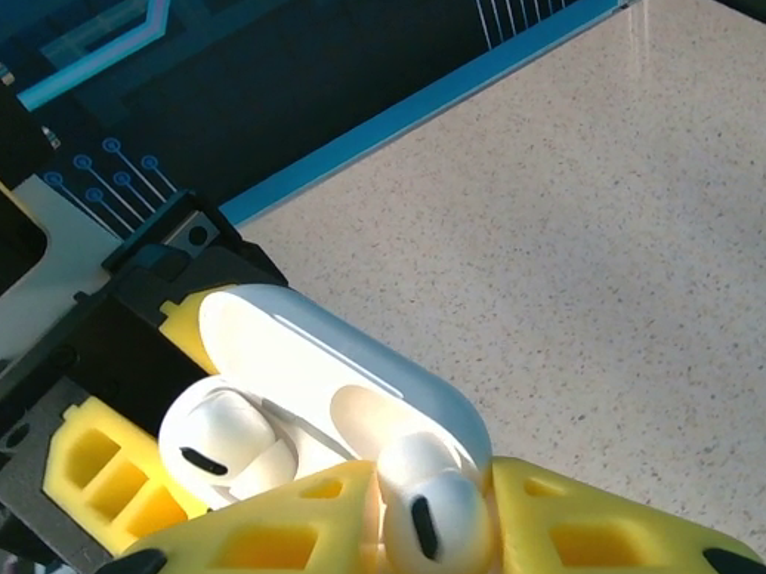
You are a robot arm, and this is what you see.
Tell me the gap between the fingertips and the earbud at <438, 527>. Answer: 1.8 cm
